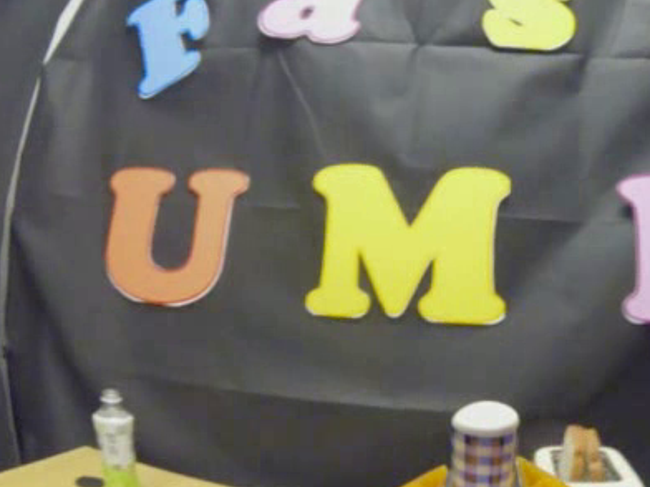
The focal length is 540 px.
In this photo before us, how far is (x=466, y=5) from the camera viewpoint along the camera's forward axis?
96.5 cm

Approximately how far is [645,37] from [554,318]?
0.689 m

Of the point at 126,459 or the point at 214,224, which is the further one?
the point at 214,224

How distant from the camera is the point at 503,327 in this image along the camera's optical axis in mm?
844

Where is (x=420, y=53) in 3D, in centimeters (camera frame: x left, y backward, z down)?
(-16.4, -96.8, -42.3)

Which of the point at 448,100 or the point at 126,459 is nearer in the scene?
the point at 126,459

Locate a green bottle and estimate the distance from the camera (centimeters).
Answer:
[118,449], 68.8 centimeters

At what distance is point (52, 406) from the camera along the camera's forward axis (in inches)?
39.81

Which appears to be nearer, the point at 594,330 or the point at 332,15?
the point at 594,330

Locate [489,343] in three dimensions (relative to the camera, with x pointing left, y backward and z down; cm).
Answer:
(-26.9, -84.5, 19.3)

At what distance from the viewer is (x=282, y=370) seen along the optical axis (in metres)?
0.922

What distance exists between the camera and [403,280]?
2.948 feet

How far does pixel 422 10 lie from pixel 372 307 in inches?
26.74

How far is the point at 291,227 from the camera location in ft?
3.154

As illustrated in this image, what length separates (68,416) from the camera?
100.8 centimetres

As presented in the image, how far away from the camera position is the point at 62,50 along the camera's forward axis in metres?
1.135

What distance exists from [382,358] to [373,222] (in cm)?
26.7

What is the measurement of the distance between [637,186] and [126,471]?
1.002m
